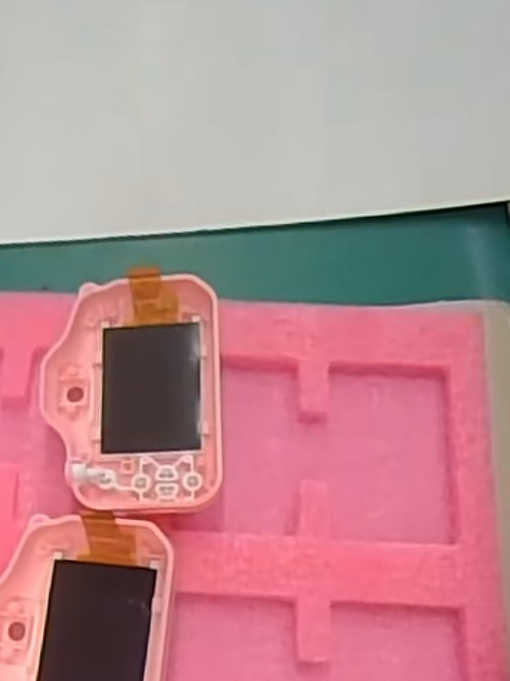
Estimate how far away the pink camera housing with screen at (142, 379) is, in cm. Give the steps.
Opposite edges: (134, 271), (133, 514)
True size ≈ 8.4 cm
Size in pixels = sqrt((134 - 133)^2 + (514 - 271)^2) = 243 px
Focal length ≈ 910 px
Depth = focal length * true size / size in pixels = 910 * 8.4 / 243 = 31.5 cm
